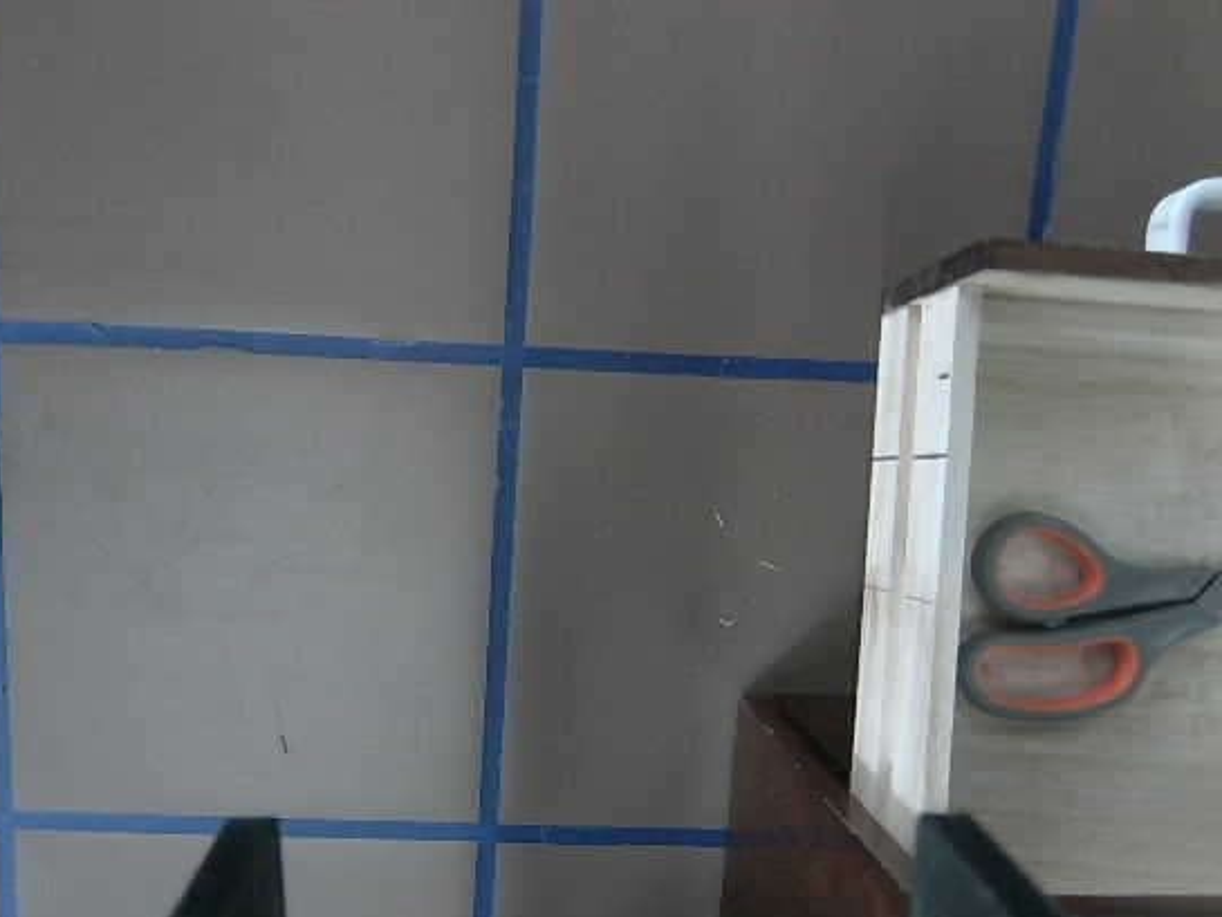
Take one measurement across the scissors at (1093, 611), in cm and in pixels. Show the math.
Physical size ~ 6.3 cm
Edges: (1081, 715), (1101, 548)
Size in pixels = sqrt((1101 - 1081)**2 + (715 - 548)**2) = 168 px
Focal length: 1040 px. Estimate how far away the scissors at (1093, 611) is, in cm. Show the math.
Distance = focal length * physical size / size in pixels = 1040 * 6.3 / 168 = 39.0 cm
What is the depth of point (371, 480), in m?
0.491
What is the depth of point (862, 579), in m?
0.507
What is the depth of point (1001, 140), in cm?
48.1
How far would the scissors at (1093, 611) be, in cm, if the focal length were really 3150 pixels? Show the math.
Distance = focal length * physical size / size in pixels = 3150 * 6.3 / 168 = 118.1 cm
